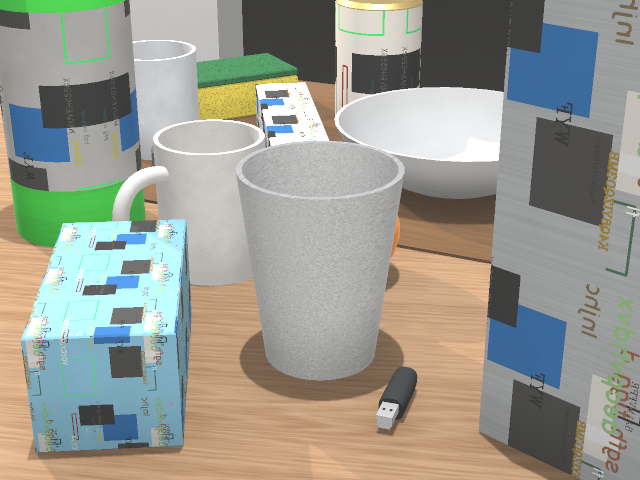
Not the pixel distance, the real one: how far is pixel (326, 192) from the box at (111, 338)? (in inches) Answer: about 6.3 inches
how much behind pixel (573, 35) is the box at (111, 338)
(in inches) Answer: about 2.4 inches
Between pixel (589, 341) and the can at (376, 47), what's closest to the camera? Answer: pixel (589, 341)
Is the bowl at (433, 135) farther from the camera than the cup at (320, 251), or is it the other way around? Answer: the bowl
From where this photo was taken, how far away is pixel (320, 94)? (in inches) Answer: about 39.7 inches
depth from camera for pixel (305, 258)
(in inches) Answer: about 19.8 inches
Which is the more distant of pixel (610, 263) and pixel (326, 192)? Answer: pixel (326, 192)
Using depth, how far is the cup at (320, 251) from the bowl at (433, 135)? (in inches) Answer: about 14.7 inches
